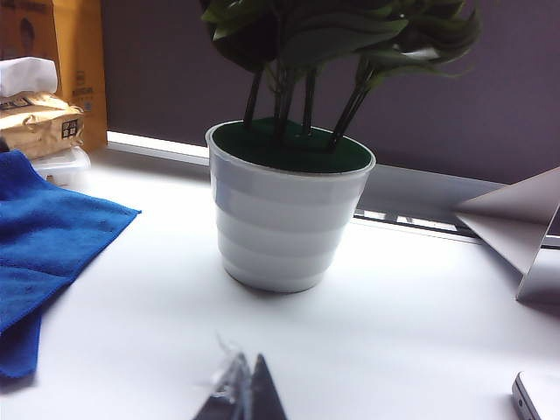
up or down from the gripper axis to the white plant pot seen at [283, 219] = down
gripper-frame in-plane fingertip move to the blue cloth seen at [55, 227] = 0.237m to the left, 0.139m down
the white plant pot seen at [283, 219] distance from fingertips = 0.237m
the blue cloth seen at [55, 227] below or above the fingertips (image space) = above
